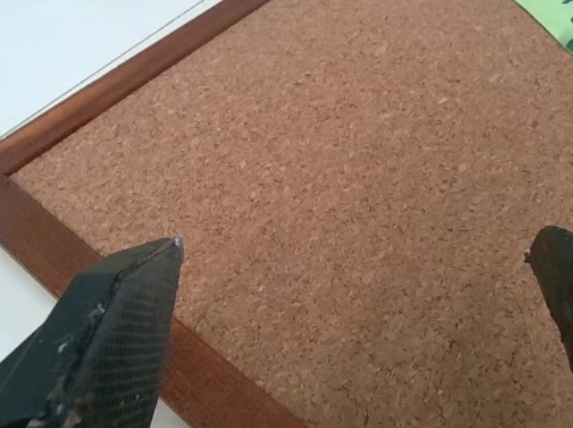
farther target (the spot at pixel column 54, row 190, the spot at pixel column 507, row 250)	the spot at pixel column 54, row 190
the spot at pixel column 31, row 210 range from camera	184mm
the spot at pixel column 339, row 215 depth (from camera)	169mm
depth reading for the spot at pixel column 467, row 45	218mm
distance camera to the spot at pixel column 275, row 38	236mm
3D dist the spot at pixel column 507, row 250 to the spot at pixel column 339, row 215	53mm
